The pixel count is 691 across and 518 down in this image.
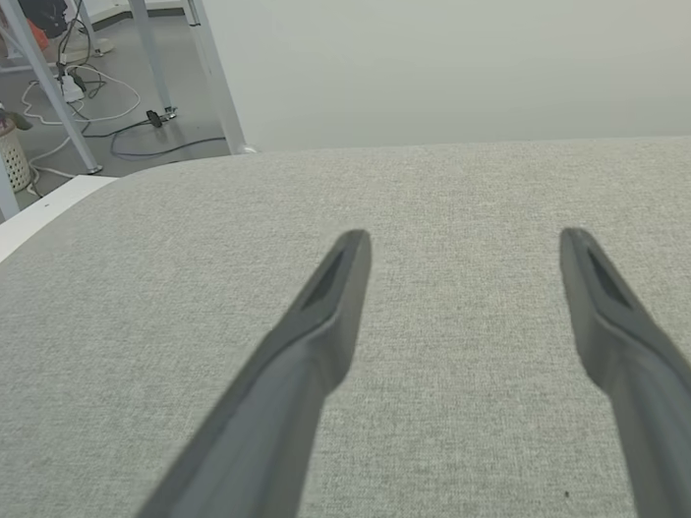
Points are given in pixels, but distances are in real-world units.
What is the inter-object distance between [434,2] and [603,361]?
1.881ft

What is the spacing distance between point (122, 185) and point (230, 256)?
20.5 centimetres

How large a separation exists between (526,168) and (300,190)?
0.18 meters

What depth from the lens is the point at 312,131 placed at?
0.71 metres

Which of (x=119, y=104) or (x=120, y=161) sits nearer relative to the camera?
(x=120, y=161)

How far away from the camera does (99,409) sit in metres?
0.26

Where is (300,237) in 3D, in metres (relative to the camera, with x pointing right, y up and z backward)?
(-0.028, 0.015, -0.329)

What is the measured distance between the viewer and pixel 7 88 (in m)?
2.10

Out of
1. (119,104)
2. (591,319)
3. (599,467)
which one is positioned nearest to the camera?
(591,319)

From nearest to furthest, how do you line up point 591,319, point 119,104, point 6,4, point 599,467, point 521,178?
1. point 591,319
2. point 599,467
3. point 521,178
4. point 6,4
5. point 119,104

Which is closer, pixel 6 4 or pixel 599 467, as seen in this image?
pixel 599 467

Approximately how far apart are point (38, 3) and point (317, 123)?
2.01 m

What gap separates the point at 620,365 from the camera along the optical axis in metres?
0.07

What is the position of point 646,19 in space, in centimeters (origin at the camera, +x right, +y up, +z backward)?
(35.3, 28.5, -48.6)

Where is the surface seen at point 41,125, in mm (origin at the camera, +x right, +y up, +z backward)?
(-946, 428, -1666)

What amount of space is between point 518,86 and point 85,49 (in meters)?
2.30

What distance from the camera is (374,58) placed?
1.999ft

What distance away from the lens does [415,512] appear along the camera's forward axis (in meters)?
0.18

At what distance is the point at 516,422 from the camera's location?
19.9 cm

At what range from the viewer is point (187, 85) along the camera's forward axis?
1.88 m

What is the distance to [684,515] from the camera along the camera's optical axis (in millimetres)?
51

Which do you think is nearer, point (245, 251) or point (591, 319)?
point (591, 319)

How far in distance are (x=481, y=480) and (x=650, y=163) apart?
0.926 ft
